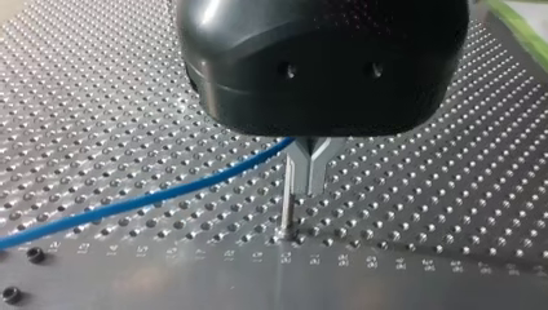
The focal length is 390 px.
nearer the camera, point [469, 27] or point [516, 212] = point [516, 212]
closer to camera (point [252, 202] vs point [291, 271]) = point [291, 271]
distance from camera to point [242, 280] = 259mm
